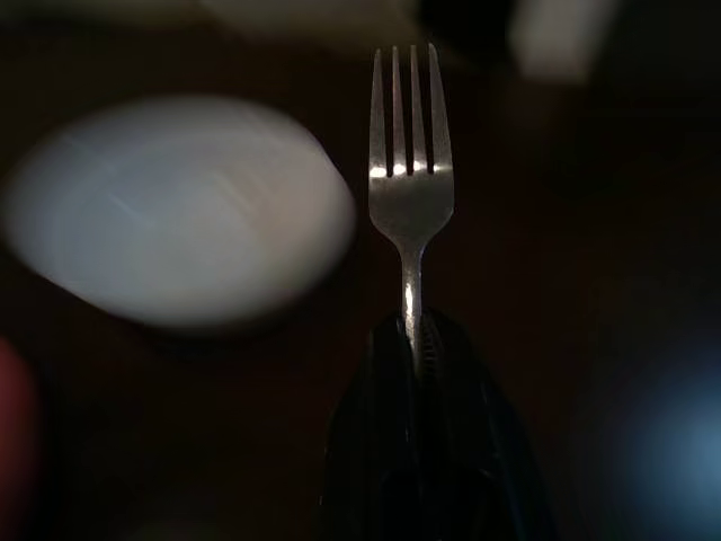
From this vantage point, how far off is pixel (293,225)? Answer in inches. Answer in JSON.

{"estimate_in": 10.0}

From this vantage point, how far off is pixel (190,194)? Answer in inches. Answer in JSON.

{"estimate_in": 10.1}

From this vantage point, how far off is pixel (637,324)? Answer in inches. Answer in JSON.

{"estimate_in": 9.3}

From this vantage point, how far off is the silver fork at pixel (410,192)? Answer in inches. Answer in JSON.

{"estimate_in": 4.5}

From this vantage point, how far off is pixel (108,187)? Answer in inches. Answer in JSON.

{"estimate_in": 9.3}

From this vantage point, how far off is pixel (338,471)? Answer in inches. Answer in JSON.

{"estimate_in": 2.6}

